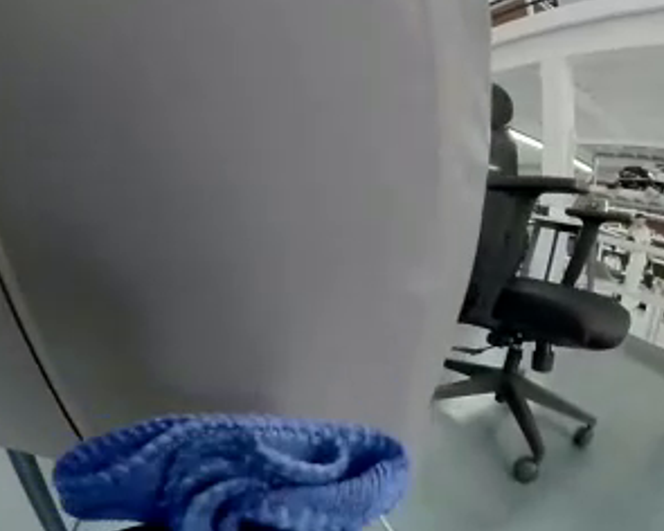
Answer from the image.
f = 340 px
Q1. What's the camera's distance to the spot at column 507, row 460?
A1. about 948 millimetres

Q2. How far is the spot at column 507, row 196 from me, looking through this camera?
A2. about 872 millimetres

Q3. the spot at column 532, row 329 further than 510 millimetres from cam
True or false?
A3. true

Q4. Need depth of the spot at column 512, row 309 from the camera.
A4. about 895 millimetres

